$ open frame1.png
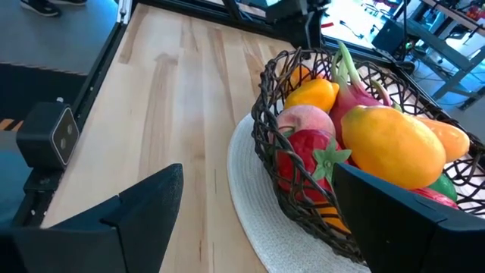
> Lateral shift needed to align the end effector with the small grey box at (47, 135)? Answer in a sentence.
Centering the tool tip on the small grey box at (47, 135) calls for a sideways translation of 16.7 cm left.
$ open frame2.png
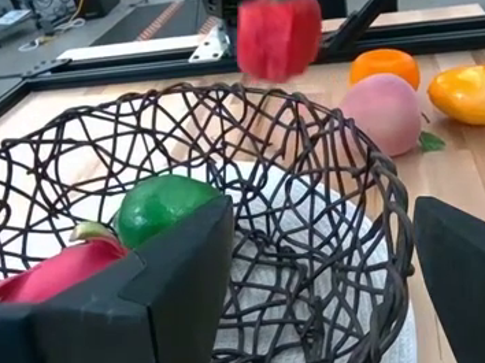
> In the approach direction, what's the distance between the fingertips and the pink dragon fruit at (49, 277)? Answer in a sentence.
Depth-wise, along the approach, the pink dragon fruit at (49, 277) lies in front of the fingers by 9.0 cm.
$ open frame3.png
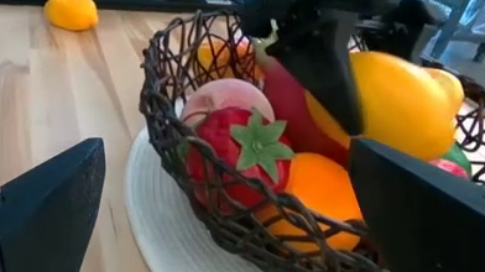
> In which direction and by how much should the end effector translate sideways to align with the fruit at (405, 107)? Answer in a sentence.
The left/right displacement of the fruit at (405, 107) relative to the tool tip is 11.3 cm right.
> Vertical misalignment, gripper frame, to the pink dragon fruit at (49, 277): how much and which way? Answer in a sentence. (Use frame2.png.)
Measured in the wrist cam image, the pink dragon fruit at (49, 277)'s vertical distance from the end effector's aim line is 8.8 cm down.
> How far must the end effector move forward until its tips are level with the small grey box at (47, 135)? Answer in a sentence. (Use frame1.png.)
The approach-axis offset between the TCP and the small grey box at (47, 135) is 8.9 cm.
